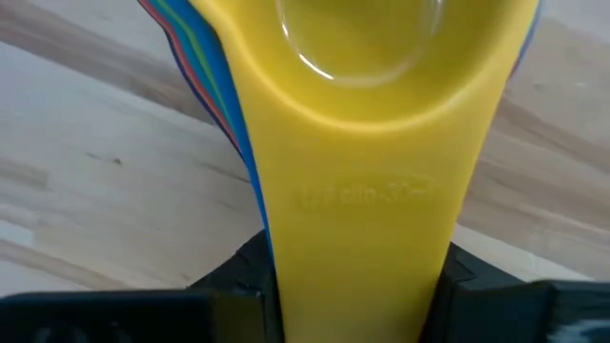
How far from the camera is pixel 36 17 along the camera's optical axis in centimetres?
12.4

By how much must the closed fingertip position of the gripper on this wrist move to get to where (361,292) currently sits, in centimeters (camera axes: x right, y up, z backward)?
(0.1, -1.0, 3.8)

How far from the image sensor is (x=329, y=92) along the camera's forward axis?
2.50 inches

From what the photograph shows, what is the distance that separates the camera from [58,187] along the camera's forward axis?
141 millimetres

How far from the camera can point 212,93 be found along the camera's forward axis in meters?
0.065

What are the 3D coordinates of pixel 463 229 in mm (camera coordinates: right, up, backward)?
(70, -26, -141)

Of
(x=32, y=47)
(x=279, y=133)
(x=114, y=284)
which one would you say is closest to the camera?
(x=279, y=133)

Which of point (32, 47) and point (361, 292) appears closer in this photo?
point (361, 292)

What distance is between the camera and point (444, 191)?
0.061m

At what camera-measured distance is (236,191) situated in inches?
5.49

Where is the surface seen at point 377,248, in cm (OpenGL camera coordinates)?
(1.4, -1.6, -6.6)

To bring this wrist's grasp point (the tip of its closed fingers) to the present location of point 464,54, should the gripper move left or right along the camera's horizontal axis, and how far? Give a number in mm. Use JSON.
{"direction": "right", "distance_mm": 19}

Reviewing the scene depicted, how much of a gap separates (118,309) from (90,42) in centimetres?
13.4

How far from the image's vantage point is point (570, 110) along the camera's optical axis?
128mm

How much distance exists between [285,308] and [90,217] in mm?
120

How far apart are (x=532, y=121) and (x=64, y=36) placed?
19.8cm

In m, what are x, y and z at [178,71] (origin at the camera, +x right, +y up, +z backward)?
(-0.055, 0.042, -0.128)

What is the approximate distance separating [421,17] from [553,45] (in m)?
0.095

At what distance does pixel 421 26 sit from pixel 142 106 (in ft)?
0.382

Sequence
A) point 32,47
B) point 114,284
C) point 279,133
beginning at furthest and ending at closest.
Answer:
point 114,284
point 32,47
point 279,133

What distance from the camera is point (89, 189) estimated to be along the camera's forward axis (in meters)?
0.141

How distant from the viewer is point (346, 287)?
0.071m

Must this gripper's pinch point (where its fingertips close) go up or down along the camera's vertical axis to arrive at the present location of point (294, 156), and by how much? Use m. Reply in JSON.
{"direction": "up", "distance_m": 0.021}

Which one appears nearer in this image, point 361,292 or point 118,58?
point 361,292

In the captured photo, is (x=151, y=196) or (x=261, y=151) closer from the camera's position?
(x=261, y=151)

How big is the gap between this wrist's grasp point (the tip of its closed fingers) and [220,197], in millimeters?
61

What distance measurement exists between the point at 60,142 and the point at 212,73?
0.390 feet
